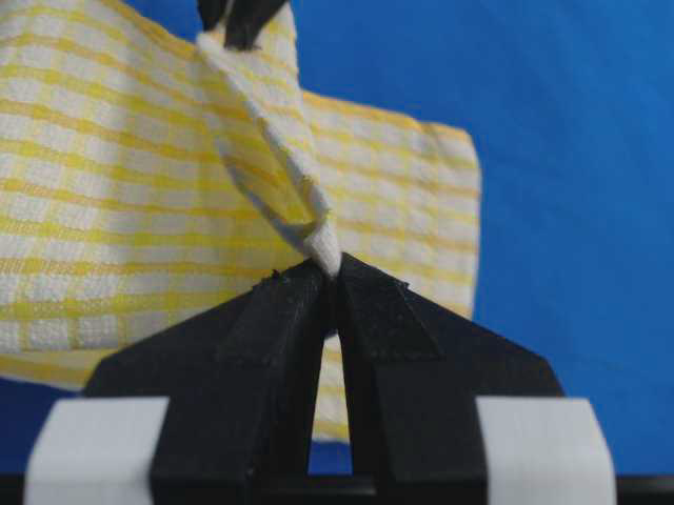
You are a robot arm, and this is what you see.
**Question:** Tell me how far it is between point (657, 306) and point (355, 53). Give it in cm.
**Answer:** 17.3 cm

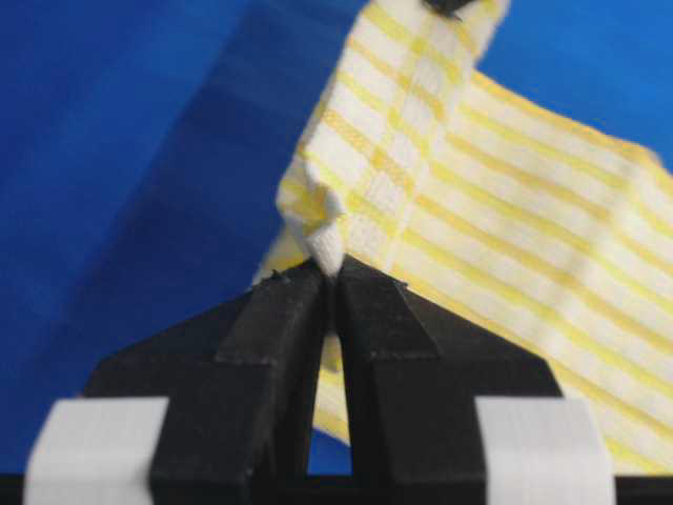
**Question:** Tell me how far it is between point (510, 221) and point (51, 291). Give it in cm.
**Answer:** 14.4 cm

